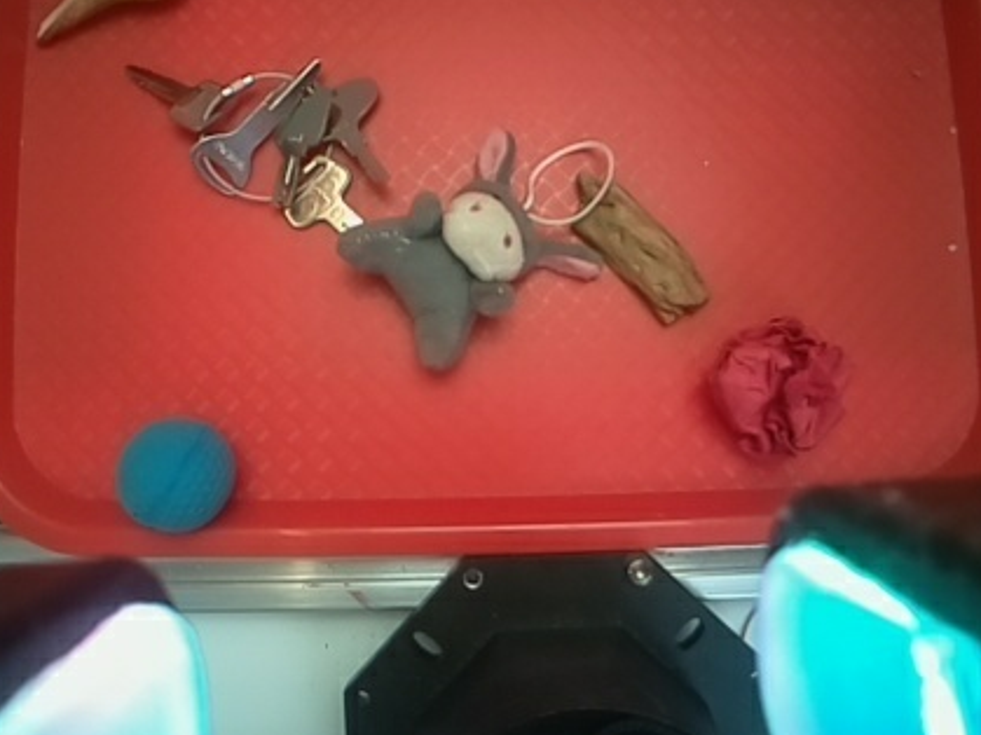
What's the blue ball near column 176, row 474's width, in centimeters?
About 4 centimeters across.
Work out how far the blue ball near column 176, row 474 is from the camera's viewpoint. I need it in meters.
It's 0.27 meters away.
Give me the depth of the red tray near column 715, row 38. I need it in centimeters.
Looks like 31 centimeters.
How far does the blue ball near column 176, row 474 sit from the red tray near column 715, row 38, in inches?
It's about 11 inches.
